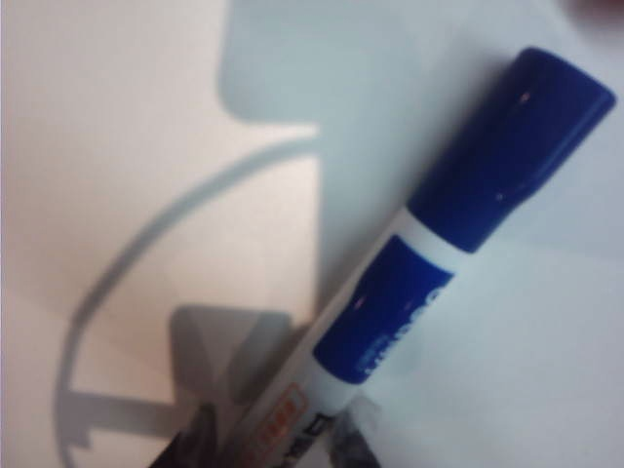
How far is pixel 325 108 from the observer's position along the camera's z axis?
0.271 ft

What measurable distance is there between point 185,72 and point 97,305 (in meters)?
0.06

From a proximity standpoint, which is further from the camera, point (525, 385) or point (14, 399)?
point (14, 399)

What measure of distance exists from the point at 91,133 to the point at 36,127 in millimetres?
13

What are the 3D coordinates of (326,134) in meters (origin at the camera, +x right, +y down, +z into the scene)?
(0.002, -0.019, 0.084)

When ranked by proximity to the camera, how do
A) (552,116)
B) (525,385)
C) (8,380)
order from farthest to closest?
(8,380) > (525,385) > (552,116)

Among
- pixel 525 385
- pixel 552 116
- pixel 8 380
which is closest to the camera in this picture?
pixel 552 116

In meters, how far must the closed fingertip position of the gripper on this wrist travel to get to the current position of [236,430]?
0.01

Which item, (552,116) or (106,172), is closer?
(552,116)

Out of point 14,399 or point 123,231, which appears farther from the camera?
point 14,399

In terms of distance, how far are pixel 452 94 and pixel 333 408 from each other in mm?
62

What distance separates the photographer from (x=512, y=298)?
0.286 feet

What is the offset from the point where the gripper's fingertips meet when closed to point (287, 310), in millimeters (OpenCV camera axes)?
(2, -20, 1)

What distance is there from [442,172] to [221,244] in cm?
4.8

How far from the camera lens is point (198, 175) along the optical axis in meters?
0.09

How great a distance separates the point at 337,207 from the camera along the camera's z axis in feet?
0.29

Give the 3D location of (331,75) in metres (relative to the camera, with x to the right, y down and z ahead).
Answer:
(0.003, -0.029, 0.081)

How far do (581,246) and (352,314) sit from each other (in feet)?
0.14

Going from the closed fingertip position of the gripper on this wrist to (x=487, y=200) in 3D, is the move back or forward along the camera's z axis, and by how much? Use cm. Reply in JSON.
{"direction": "back", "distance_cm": 2.6}

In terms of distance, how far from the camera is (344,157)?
85 mm

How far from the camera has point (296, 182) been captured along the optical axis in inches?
3.45

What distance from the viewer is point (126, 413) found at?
0.371 ft

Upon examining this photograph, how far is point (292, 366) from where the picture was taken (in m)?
0.09

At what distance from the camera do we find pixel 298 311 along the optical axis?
0.10 metres

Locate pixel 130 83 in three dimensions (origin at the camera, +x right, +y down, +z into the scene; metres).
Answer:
(-0.037, -0.029, 0.088)

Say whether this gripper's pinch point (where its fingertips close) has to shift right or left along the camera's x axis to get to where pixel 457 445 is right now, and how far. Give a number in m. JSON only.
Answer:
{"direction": "right", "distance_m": 0.040}
